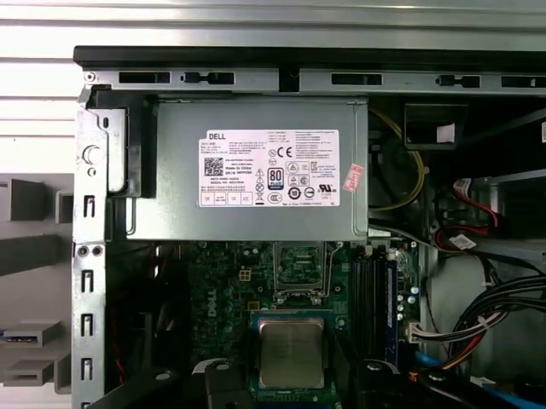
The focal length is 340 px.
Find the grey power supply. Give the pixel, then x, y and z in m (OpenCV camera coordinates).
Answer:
(257, 141), at (-0.009, -0.037, 0.187)

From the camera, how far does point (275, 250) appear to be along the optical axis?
1.075 feet

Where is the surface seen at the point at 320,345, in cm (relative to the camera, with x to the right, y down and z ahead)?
(2.1, 6.1, 15.0)

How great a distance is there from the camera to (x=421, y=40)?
352mm

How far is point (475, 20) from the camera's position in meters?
0.353

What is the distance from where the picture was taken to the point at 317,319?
0.504ft

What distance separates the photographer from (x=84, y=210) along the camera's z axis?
171 millimetres

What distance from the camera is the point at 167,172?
186mm

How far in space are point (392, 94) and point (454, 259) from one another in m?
0.231

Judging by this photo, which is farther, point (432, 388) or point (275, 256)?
point (275, 256)

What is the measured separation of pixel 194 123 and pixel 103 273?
0.092m

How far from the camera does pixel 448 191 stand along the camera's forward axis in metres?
0.321

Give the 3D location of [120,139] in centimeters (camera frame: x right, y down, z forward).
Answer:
(-7.9, -3.6, 17.3)

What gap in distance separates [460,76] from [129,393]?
0.674 feet

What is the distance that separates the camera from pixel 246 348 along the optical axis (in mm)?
143

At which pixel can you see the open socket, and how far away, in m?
(300, 268), 0.328 m

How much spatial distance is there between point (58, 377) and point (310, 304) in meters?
0.235

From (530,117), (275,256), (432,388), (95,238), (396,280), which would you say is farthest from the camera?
(275,256)

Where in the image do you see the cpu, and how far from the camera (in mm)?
[292,351], 150 mm

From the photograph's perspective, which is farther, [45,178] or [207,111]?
[45,178]

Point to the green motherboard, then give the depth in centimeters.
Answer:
(223,290), 31.9 centimeters
